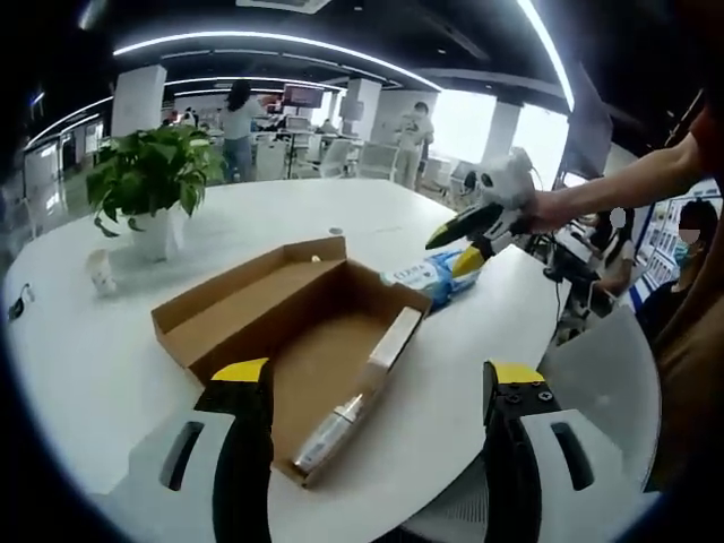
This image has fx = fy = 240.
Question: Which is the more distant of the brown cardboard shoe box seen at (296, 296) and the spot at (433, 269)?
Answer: It's the spot at (433, 269).

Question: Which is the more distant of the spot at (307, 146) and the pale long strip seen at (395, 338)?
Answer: It's the spot at (307, 146).

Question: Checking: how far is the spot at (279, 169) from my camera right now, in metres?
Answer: About 2.909 metres.

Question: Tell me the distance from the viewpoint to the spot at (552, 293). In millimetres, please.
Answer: 616 millimetres, roughly.

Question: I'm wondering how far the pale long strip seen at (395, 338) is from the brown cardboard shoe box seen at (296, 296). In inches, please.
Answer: approx 5.5 inches

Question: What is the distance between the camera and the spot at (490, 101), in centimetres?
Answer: The depth is 406.5 centimetres.

